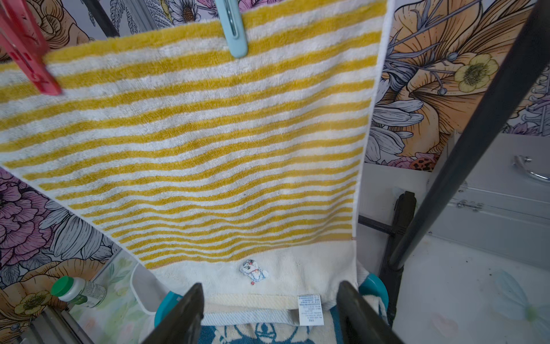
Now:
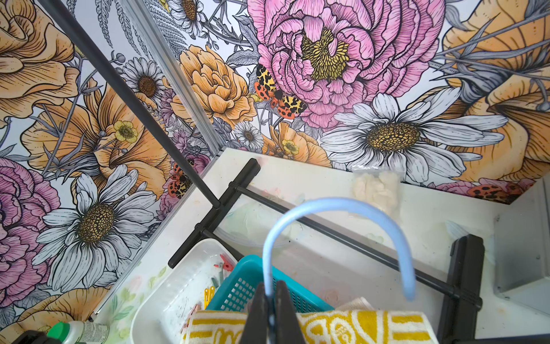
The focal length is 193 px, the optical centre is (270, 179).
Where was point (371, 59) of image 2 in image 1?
hidden
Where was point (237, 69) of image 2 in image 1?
hidden
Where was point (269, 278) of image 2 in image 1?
moved
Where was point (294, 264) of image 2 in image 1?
hidden
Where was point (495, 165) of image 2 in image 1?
[423, 140]
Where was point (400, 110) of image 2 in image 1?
hidden
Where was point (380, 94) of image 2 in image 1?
hidden
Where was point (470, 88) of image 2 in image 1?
[395, 79]
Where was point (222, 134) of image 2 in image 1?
hidden
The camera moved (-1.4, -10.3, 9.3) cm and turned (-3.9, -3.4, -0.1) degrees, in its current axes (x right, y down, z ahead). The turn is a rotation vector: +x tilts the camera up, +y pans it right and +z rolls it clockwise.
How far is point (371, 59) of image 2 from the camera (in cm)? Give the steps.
Match in image 1: hidden, so can't triangulate
Estimated depth: about 35.3 cm
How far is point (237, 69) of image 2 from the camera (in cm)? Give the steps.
Match in image 1: hidden, so can't triangulate
Estimated depth: about 51.5 cm
